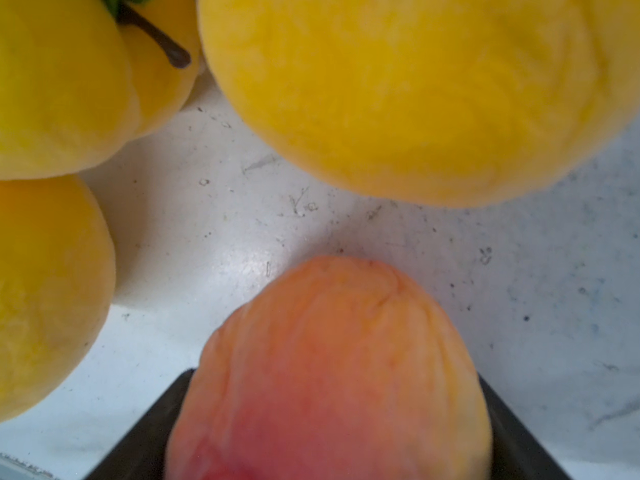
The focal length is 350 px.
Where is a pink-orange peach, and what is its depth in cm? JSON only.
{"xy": [332, 363], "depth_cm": 6.2}
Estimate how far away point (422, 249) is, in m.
0.108
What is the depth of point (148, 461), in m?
0.065
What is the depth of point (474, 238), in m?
0.104
